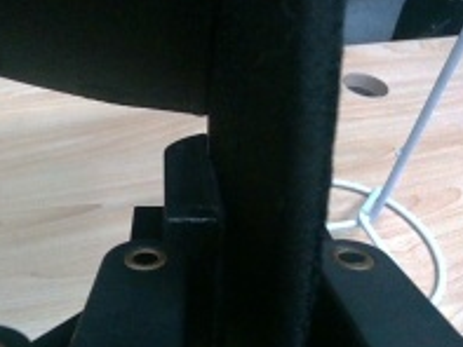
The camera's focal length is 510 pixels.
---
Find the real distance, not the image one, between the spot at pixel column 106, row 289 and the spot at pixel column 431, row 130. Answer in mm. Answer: They're about 500 mm apart.
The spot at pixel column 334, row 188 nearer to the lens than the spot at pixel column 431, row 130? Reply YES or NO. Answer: YES.
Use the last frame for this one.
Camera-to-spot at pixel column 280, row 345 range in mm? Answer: The spot at pixel column 280, row 345 sits about 68 mm away.
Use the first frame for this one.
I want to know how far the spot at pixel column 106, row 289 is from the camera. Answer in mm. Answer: 67 mm.
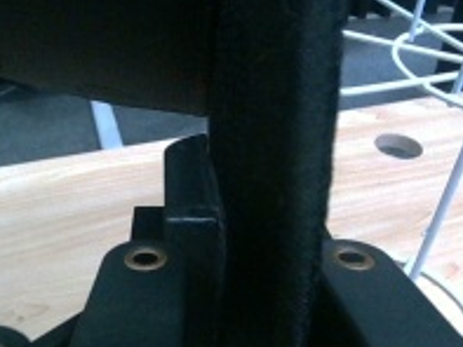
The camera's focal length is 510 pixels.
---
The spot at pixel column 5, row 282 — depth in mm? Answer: 383 mm from the camera.
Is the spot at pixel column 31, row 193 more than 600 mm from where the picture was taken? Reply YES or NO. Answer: NO.
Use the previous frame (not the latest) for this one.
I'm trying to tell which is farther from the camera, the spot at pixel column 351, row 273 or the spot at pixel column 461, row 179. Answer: The more distant is the spot at pixel column 461, row 179.
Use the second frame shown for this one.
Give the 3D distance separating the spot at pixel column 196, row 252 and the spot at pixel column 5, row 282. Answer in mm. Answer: ~355 mm
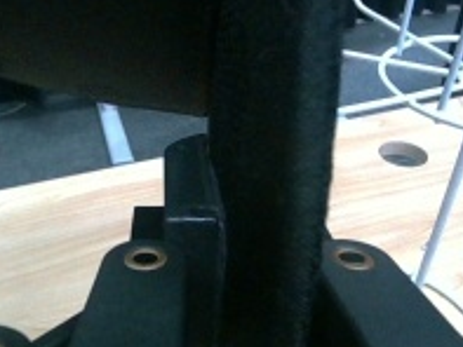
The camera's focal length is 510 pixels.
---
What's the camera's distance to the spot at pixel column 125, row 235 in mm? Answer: 454 mm from the camera.
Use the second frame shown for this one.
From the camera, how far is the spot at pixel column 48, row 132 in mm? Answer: About 1587 mm from the camera.
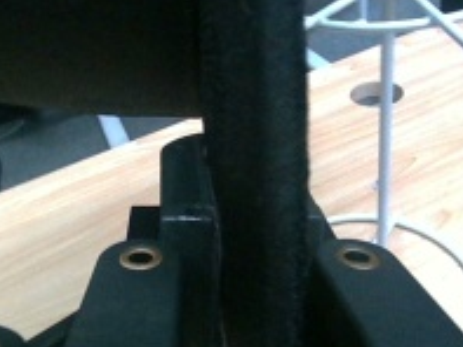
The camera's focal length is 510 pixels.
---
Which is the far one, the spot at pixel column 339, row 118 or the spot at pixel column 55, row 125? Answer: The spot at pixel column 55, row 125 is more distant.
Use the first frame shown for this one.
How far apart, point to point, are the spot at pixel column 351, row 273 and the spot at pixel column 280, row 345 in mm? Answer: Roughly 16 mm.
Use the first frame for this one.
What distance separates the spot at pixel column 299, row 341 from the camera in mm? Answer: I'd estimate 67 mm.
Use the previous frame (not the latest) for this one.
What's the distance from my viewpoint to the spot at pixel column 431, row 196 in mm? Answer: It's about 515 mm away.
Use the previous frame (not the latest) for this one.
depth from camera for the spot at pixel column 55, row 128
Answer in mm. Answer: It's about 1709 mm away.
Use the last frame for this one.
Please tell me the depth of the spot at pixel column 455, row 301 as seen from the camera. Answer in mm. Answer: Its depth is about 326 mm.
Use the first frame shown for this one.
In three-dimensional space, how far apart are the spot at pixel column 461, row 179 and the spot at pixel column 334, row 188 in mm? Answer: It comes to 121 mm.
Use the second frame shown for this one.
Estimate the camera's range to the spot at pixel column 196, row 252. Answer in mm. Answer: Looks like 81 mm.
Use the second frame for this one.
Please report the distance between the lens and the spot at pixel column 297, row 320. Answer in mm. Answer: Depth: 66 mm.
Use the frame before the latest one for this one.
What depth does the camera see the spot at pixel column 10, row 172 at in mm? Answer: The spot at pixel column 10, row 172 sits about 1497 mm away.
